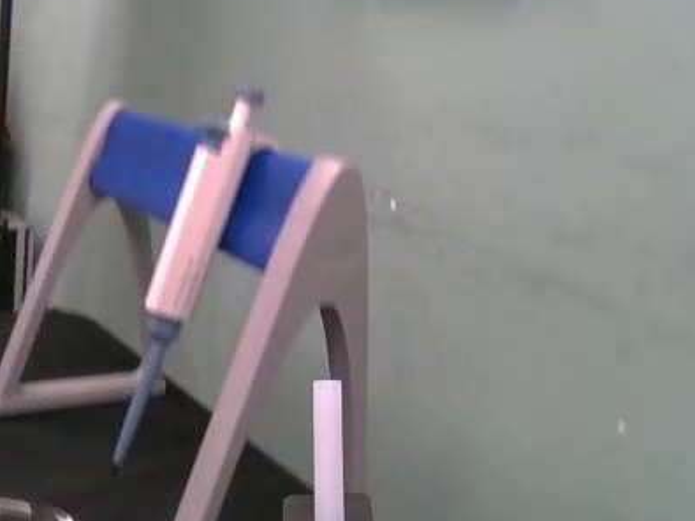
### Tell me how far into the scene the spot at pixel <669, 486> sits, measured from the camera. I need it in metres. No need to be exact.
0.63 m, roughly.

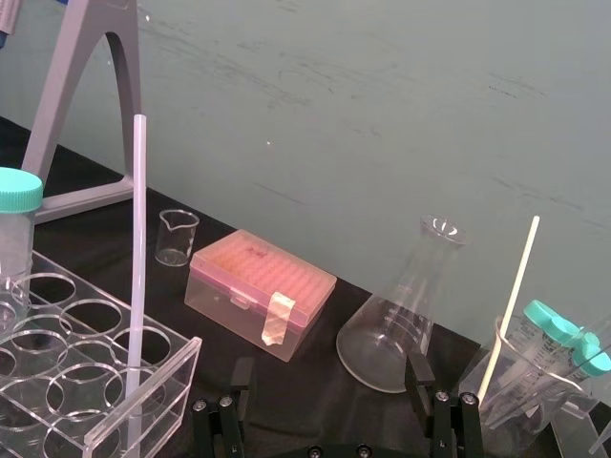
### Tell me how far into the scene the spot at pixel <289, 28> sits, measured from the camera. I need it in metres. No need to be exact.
0.66 m, roughly.

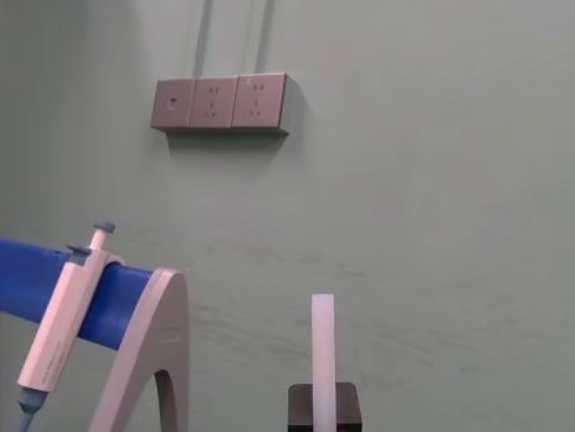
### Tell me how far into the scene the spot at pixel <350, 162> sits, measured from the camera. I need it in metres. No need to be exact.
0.80 m, roughly.

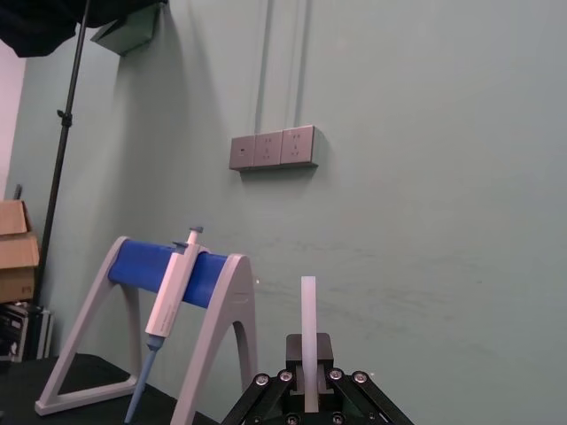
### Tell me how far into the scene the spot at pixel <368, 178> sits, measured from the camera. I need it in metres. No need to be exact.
0.75 m, roughly.

